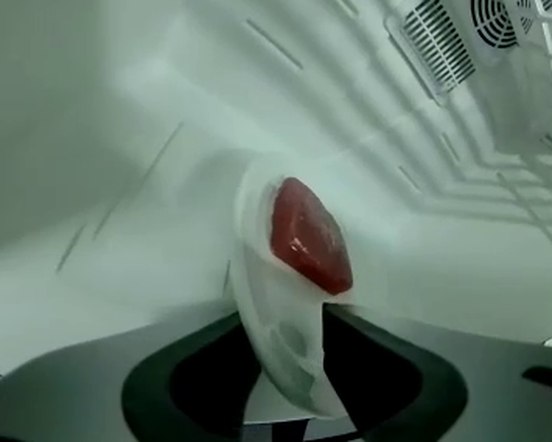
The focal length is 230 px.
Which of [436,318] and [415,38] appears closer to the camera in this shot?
[415,38]

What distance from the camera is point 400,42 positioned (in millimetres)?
137

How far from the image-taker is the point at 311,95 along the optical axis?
17.4cm

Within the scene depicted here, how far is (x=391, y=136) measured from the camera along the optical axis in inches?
8.01

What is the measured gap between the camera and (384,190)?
25.9cm

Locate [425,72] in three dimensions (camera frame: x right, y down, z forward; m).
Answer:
(0.128, -0.125, 0.153)

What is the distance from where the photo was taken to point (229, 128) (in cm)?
17.8

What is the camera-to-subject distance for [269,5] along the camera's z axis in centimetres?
12.1

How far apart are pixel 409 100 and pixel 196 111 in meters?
0.184

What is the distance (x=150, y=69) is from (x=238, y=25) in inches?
2.79

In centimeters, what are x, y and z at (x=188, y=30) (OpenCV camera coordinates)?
(-6.6, -13.3, 13.1)

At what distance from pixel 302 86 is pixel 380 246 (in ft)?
0.710

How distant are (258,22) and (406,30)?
114 millimetres

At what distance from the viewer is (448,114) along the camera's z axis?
0.181 metres

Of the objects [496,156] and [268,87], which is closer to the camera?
[268,87]

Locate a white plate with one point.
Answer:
[258, 254]

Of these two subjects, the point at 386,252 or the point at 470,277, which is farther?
the point at 386,252

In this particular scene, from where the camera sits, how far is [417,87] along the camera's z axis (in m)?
0.165
